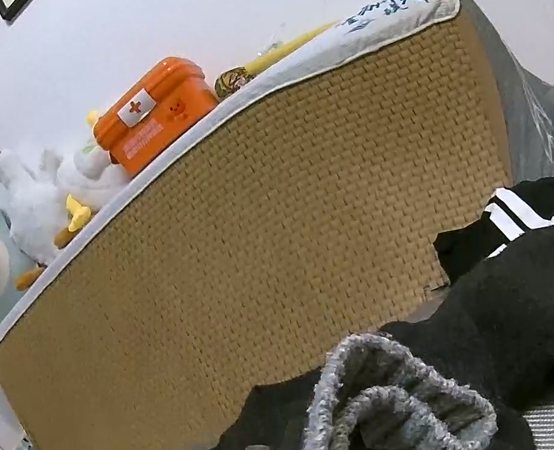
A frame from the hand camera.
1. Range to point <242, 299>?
68.5cm
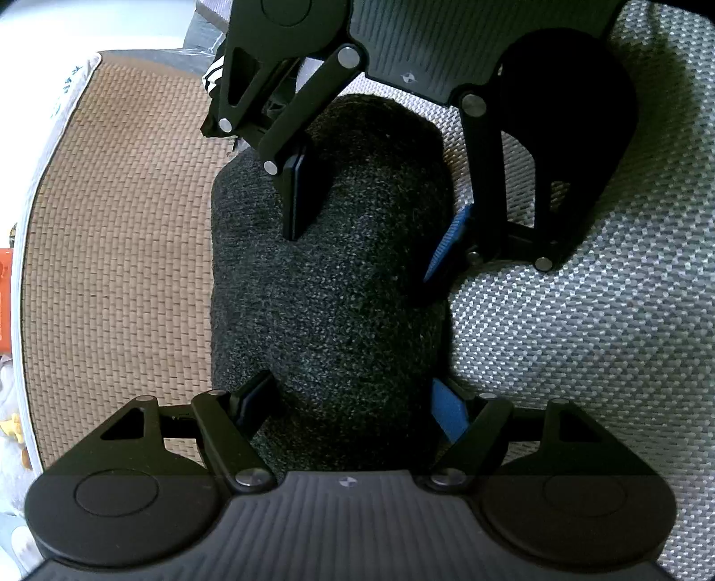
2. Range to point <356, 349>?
11.9cm
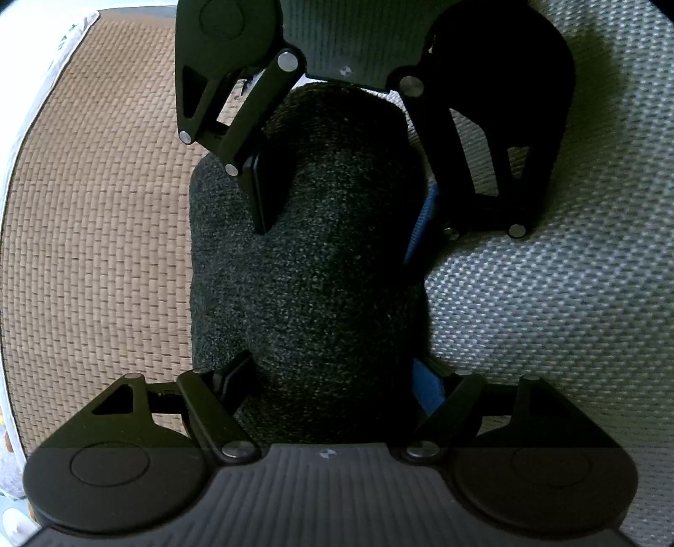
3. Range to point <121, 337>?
29.9cm
